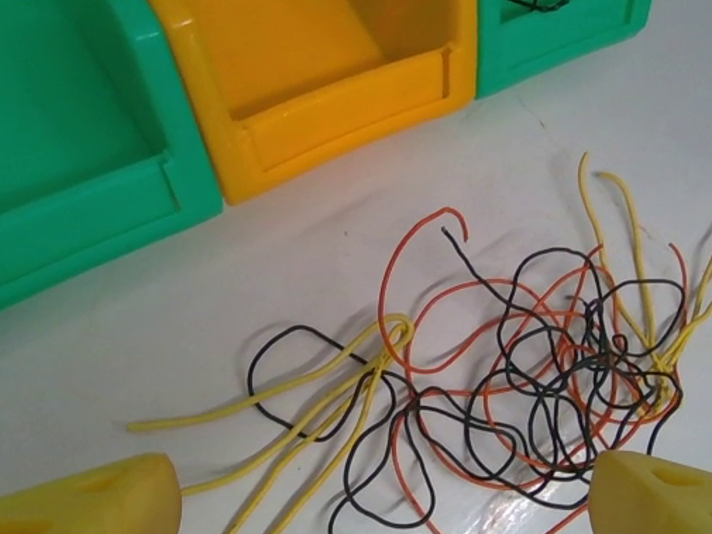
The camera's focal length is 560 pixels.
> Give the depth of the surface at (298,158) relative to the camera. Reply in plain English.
Looking through the camera, the surface at (298,158) is about 0.21 meters away.
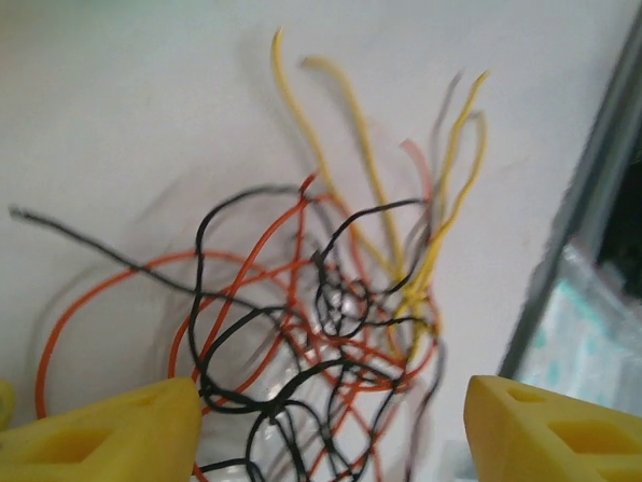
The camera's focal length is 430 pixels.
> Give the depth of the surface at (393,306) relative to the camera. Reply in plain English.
Looking through the camera, the surface at (393,306) is about 0.17 meters away.
